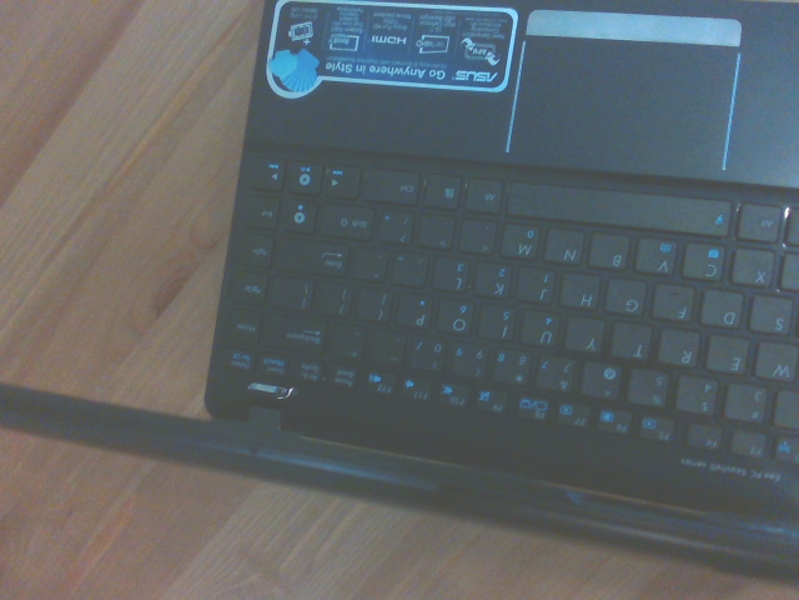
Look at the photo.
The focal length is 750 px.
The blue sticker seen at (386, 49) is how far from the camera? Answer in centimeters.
34.4 centimeters.
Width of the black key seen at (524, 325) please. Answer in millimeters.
14 millimeters.
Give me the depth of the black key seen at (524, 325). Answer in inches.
12.8 inches.
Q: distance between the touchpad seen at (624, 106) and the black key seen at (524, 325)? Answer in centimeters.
10.2 centimeters.
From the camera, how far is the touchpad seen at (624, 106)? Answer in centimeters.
32.2 centimeters.
